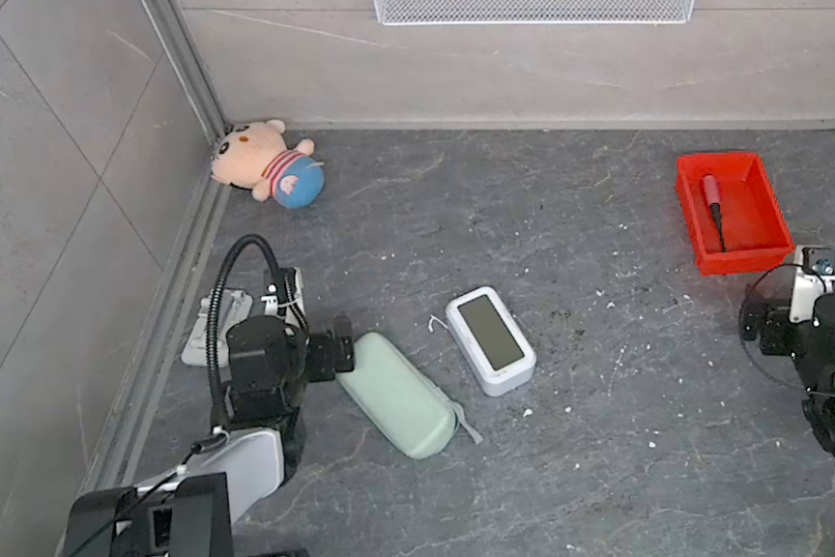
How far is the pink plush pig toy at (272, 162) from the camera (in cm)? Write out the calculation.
Actual size ~ 18.4 cm
Edges: (220, 136), (325, 189)
Size in pixels = sqrt((325 - 220)**2 + (189 - 136)**2) = 118 px
Focal length ~ 700 px
Distance from the camera = focal length * actual size / size in pixels = 700 * 18.4 / 118 = 109.2 cm
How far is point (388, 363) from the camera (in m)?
0.905
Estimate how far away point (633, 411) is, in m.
0.911
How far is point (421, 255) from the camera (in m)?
1.068
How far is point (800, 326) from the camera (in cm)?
83.0
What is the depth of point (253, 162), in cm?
108.7
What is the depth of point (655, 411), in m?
0.910
